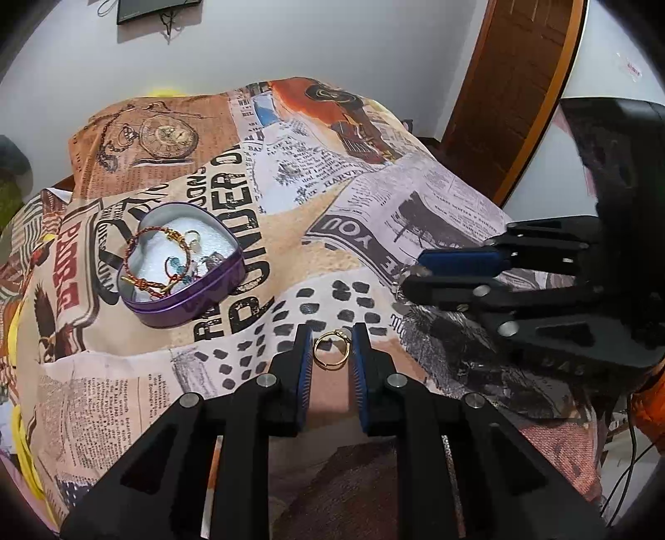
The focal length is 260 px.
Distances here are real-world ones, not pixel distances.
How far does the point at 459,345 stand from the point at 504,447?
3.76 inches

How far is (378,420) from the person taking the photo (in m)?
0.066

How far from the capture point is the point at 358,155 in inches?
13.89

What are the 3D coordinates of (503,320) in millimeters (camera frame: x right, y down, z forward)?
(70, 22, 87)

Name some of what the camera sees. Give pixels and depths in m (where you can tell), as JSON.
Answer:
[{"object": "cloth", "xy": [291, 257], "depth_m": 0.190}, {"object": "gold ring", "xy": [331, 352]}]

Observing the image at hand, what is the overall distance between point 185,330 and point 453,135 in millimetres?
2293

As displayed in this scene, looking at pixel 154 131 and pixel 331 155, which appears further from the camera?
pixel 154 131

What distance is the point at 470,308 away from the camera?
4.23 inches

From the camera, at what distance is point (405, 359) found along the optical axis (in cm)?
12.9

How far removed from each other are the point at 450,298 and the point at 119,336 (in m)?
0.225

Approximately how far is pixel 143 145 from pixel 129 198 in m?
0.176

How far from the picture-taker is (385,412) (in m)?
0.069

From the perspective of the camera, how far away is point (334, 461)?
8.7 centimetres

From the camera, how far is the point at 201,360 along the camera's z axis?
146mm

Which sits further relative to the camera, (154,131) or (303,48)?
(303,48)

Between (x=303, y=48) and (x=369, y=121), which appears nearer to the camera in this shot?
(x=369, y=121)

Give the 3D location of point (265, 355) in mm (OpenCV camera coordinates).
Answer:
(-37, 48, 130)

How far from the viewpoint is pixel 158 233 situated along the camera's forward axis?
0.180 meters
